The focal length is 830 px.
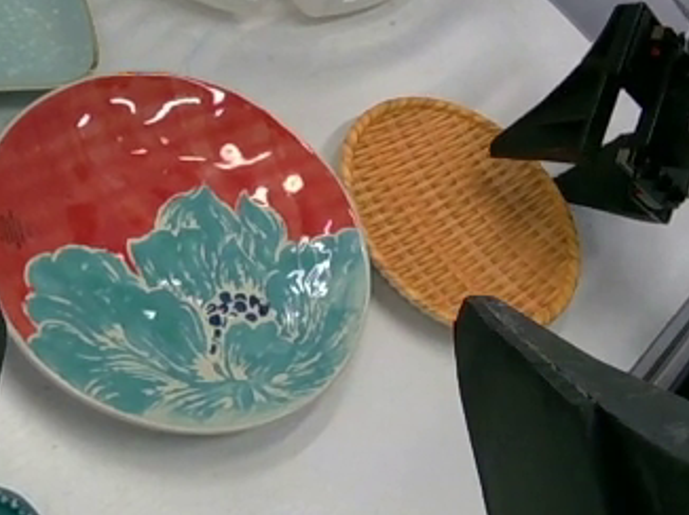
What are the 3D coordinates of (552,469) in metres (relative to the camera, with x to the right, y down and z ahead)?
(0.025, 0.025, 0.104)

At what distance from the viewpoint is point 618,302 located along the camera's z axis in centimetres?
60.3

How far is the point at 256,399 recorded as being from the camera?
0.41 metres

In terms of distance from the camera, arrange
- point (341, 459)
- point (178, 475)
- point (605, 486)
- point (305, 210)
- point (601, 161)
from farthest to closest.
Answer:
point (601, 161) → point (305, 210) → point (341, 459) → point (178, 475) → point (605, 486)

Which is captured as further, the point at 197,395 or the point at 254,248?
the point at 254,248

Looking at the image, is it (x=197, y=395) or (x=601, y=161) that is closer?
(x=197, y=395)

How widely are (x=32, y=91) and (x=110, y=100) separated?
43 mm

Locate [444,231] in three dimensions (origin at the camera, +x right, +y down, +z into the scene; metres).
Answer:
(0.063, -0.018, 0.544)

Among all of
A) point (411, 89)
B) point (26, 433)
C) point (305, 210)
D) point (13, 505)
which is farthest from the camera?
point (411, 89)

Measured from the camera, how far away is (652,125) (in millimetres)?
509

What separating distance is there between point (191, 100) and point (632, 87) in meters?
0.27

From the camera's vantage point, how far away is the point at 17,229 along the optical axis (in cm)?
40.0

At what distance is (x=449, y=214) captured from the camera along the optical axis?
1.815 feet

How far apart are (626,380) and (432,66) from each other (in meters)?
0.56

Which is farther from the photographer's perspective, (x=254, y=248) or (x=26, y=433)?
(x=254, y=248)

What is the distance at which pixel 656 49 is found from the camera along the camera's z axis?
0.52 m

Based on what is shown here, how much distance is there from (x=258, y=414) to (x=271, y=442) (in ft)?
0.10

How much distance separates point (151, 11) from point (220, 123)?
11.1cm

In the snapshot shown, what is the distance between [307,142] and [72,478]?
264mm

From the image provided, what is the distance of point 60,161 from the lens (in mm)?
429

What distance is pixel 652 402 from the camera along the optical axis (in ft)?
0.32

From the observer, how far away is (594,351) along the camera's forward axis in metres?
0.57

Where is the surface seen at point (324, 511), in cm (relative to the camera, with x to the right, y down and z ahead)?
(-1.1, 12.7, 42.3)
